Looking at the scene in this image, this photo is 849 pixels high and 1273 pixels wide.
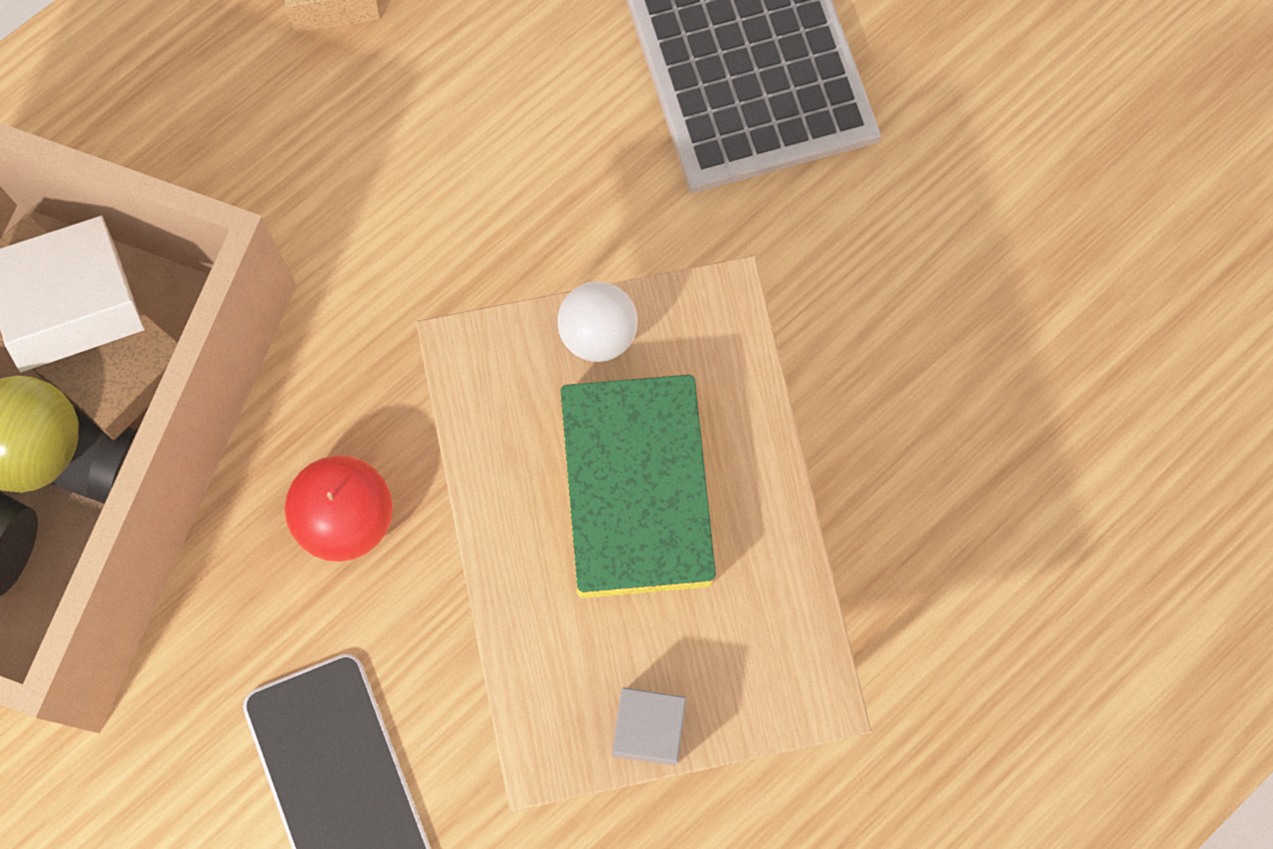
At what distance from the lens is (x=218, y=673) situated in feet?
3.310

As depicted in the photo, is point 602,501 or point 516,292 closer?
point 602,501

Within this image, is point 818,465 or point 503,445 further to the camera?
point 818,465

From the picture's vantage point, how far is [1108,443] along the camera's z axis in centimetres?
106.0

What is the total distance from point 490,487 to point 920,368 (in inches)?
12.51

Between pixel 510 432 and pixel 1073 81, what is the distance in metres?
0.480

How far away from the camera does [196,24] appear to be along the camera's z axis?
1113 mm

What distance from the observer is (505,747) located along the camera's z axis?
86.3cm

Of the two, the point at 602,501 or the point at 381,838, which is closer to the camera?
the point at 602,501

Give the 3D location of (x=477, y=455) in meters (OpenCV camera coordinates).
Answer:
(-0.085, 0.017, 0.901)

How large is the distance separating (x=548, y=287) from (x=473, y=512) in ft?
0.747

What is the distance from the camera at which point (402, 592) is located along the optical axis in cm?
102.4

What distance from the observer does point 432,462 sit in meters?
1.044

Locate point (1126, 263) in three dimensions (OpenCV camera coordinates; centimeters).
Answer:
(31.8, -10.4, 109.0)

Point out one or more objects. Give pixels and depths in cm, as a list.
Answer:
- box [64,294]: 95.5 cm
- block [648,726]: 83.6 cm

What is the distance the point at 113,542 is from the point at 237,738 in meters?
0.161

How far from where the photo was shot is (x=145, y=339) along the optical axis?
989mm

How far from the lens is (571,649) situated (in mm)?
877
